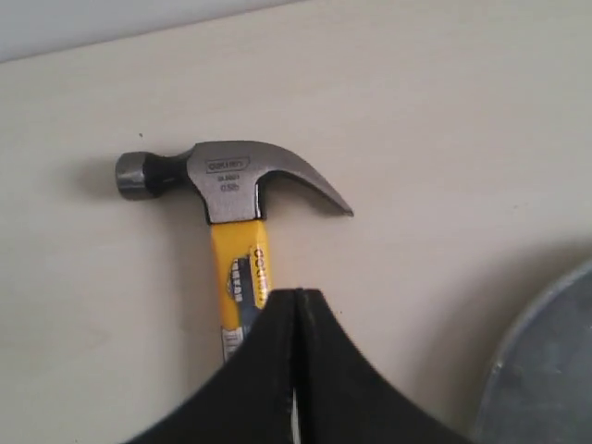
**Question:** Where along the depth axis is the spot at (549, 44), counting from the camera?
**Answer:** The camera sees the spot at (549, 44) at a depth of 0.228 metres.

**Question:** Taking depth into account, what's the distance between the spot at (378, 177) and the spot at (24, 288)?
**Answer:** From the spot at (378, 177) to the spot at (24, 288) it is 0.178 metres.

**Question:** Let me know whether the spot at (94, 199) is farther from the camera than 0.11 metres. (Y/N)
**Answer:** Y.

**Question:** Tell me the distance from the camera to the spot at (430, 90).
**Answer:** Looking through the camera, the spot at (430, 90) is about 0.226 metres away.

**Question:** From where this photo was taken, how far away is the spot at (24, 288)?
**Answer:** The depth at the spot at (24, 288) is 0.220 metres.

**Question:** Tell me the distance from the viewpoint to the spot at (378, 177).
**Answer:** The depth of the spot at (378, 177) is 0.221 metres.

